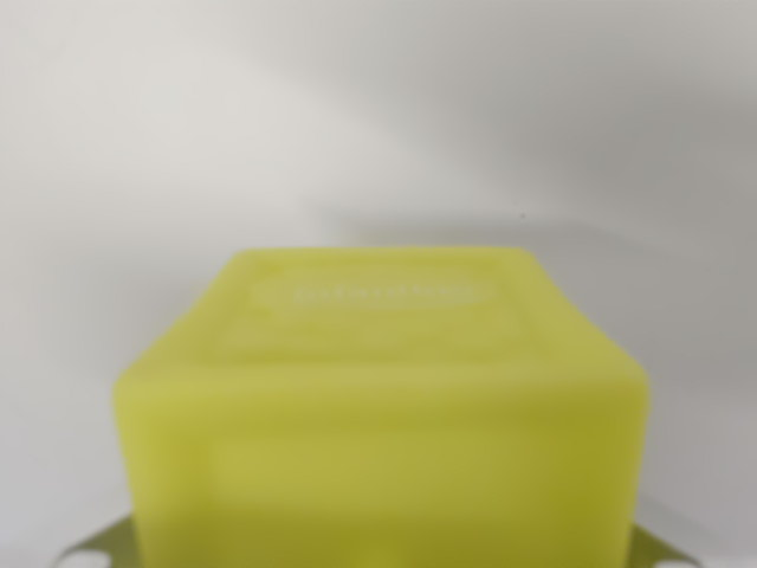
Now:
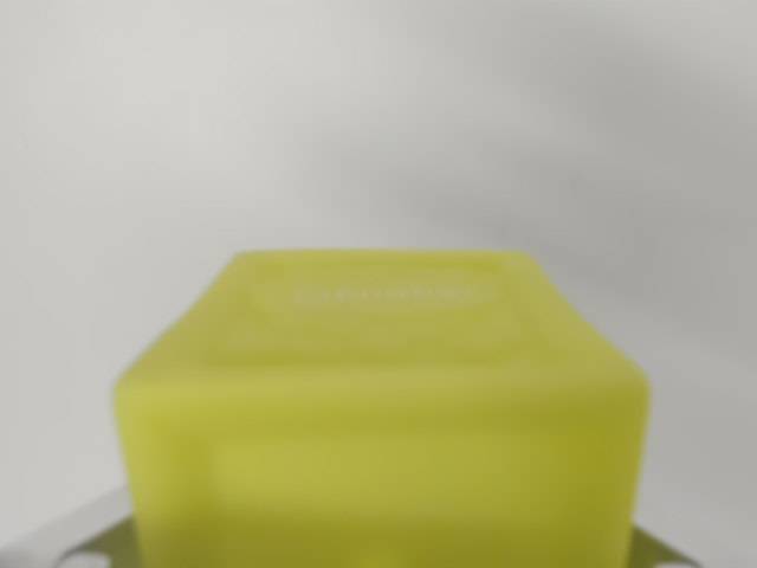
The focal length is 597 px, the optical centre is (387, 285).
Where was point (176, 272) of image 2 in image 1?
out of view
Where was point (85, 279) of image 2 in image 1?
out of view
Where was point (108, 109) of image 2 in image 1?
out of view
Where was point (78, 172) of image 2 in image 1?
out of view
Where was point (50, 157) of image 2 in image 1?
out of view
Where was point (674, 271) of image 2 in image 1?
out of view
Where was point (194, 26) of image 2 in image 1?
out of view
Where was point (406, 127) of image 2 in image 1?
[420, 151]
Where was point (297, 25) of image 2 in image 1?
out of view
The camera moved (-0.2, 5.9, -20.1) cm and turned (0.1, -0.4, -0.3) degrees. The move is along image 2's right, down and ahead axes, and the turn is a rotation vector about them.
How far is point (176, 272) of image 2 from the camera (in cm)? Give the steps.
In image 1: out of view, so can't triangulate
Depth ≈ 36.8 cm
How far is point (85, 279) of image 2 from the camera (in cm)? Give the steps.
In image 1: out of view, so can't triangulate
Depth ≈ 37.1 cm
